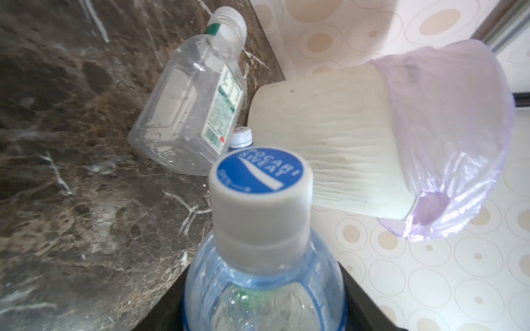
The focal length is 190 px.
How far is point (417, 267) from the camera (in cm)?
59.1
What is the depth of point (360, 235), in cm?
66.0
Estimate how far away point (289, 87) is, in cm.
30.8
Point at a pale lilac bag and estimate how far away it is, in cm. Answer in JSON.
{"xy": [451, 98], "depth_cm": 19.6}
